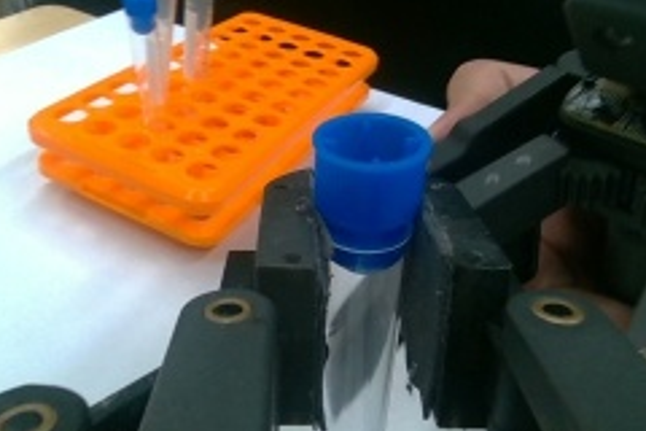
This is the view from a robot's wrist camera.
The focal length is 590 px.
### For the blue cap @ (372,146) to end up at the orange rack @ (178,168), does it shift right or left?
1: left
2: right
1: left

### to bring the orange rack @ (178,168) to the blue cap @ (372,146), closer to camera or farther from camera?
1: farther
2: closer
2: closer

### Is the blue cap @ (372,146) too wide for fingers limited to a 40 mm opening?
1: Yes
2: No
2: No

